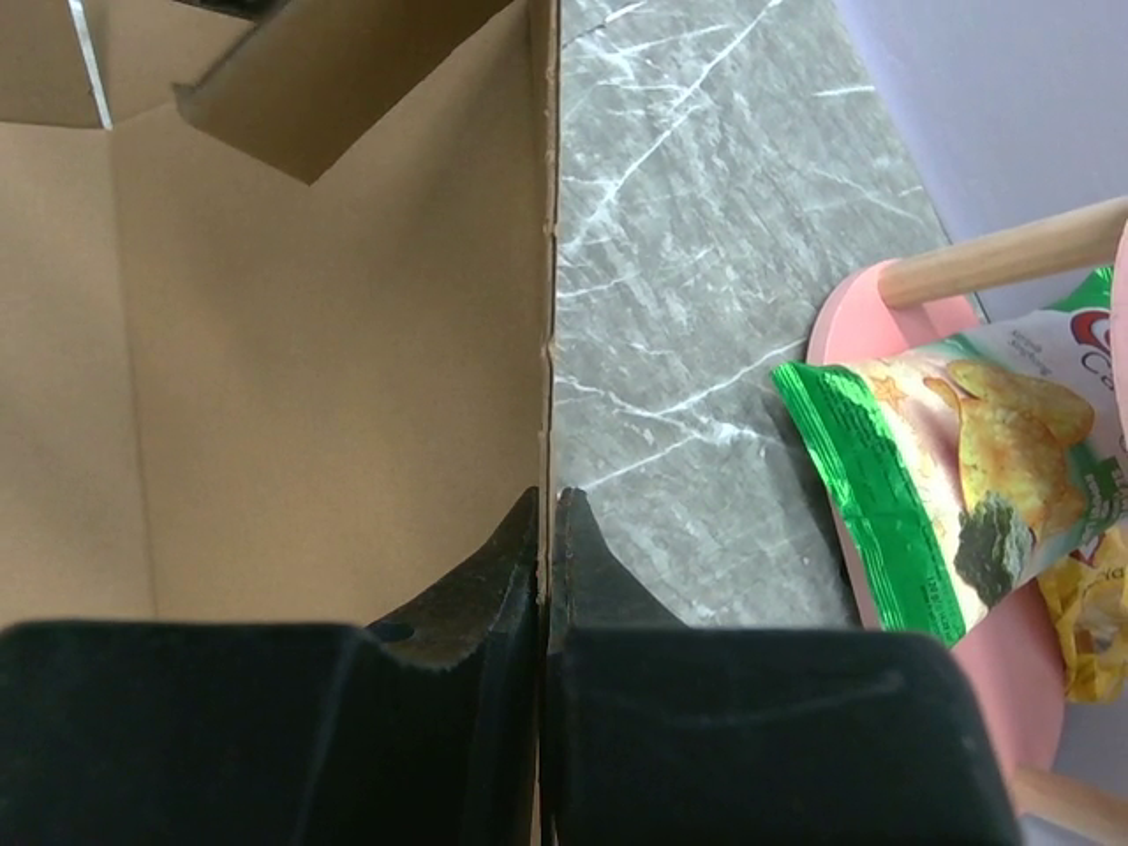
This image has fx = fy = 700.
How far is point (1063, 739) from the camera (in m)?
0.51
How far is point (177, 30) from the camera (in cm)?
21.1
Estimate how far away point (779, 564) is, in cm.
42.4
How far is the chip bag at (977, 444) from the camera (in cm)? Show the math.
Actual size ≈ 14.3 cm
Opposite edges: (946, 338), (1019, 585)
Size in pixels = √((1019 - 946)² + (585 - 338)²) = 258 px
Distance = focal length × actual size / size in pixels = 700 × 14.3 / 258 = 38.8 cm
